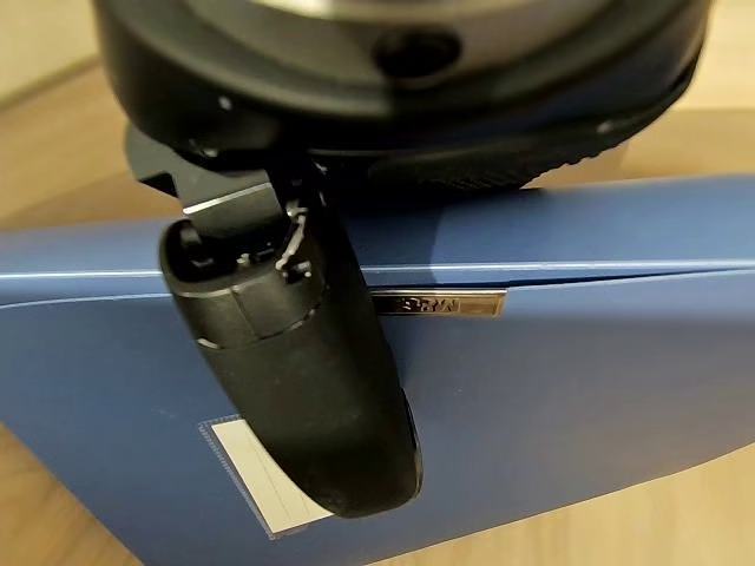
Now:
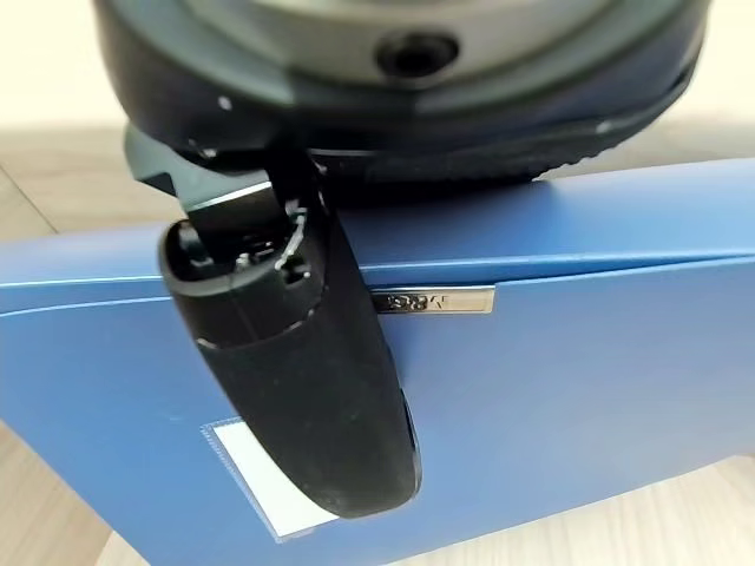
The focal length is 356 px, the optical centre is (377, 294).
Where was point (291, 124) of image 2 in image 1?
on the gripper
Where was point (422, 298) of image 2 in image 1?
moved
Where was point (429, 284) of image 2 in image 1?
moved
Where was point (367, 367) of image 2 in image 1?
on the gripper
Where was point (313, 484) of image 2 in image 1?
on the gripper
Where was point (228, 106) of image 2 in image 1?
on the gripper
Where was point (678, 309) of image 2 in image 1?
out of view
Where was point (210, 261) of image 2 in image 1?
on the gripper
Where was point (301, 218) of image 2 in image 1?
on the gripper
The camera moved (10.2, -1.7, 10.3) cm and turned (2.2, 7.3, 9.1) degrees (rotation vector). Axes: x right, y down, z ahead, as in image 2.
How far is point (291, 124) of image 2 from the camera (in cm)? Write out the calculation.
Match in image 1: it moves with the camera, so can't triangulate
Depth by eye ≈ 4.9 cm
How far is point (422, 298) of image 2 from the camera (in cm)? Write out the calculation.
Match in image 1: it moved, so can't triangulate
Depth by eye ≈ 8.3 cm
